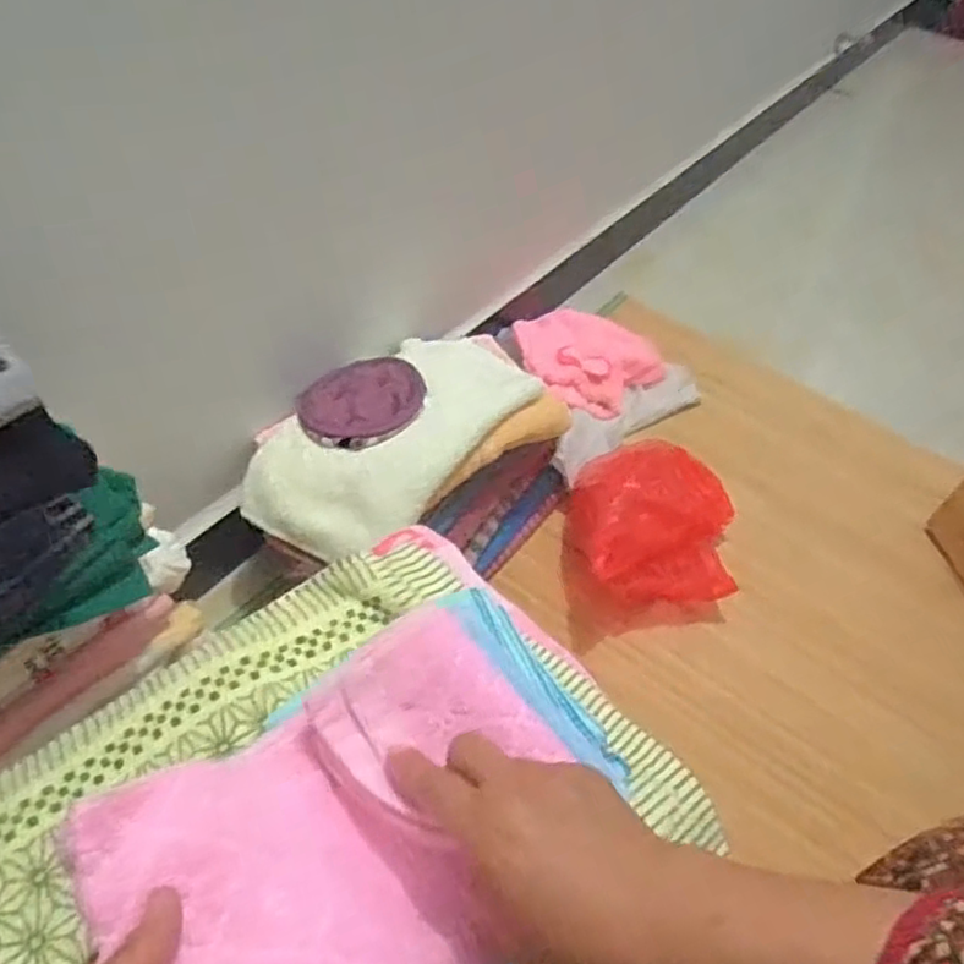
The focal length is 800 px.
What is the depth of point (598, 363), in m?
1.14
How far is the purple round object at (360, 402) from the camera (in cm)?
88.4
